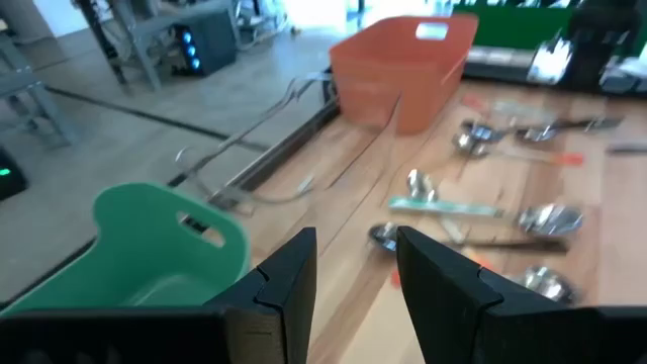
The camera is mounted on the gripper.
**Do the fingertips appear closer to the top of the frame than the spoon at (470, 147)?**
no

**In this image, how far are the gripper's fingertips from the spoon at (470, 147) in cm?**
40.8 centimeters

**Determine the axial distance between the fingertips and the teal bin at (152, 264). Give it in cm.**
19.3 centimeters

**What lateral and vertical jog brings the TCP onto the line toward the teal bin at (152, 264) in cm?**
19.2 centimeters to the left; 13.7 centimeters down

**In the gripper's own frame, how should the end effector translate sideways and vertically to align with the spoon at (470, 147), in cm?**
19.2 centimeters to the right; 5.1 centimeters down

